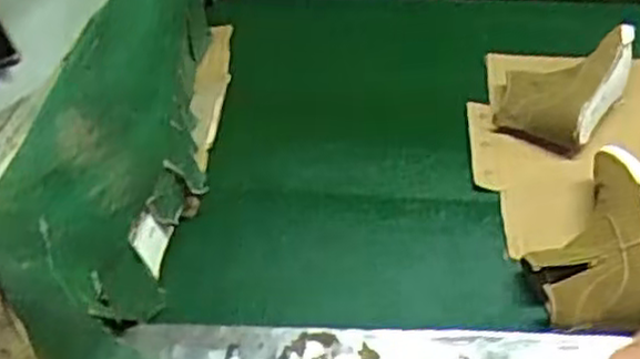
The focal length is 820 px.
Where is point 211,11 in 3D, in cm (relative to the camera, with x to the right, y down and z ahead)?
(-19.3, -30.0, 147.6)

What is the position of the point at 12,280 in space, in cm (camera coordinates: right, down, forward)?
(-28.3, 9.3, 78.7)

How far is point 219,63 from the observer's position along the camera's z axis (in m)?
1.427

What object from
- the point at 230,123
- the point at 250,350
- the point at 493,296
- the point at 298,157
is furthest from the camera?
the point at 230,123

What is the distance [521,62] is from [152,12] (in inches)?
22.80

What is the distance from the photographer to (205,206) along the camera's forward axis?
3.681ft

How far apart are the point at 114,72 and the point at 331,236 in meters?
0.355

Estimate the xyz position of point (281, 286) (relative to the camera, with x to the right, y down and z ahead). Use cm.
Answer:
(-5.0, 14.0, 109.1)

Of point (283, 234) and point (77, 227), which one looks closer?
point (77, 227)

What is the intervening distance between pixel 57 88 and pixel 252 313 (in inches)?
15.18

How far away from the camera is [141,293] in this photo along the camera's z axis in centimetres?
98.8

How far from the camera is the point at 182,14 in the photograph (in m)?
1.260

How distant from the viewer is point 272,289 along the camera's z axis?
3.568 ft

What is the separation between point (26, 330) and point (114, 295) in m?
0.147

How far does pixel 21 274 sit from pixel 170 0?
0.527 m

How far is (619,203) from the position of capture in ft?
3.387

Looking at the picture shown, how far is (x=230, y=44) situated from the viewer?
4.640 ft

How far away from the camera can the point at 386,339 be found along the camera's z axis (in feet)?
3.020

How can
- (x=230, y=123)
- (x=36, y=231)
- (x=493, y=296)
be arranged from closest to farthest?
(x=36, y=231), (x=493, y=296), (x=230, y=123)

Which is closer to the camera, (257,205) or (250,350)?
(250,350)

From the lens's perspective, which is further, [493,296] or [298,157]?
[298,157]

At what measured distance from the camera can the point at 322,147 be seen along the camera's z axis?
3.959 feet

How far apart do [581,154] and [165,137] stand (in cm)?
58.8
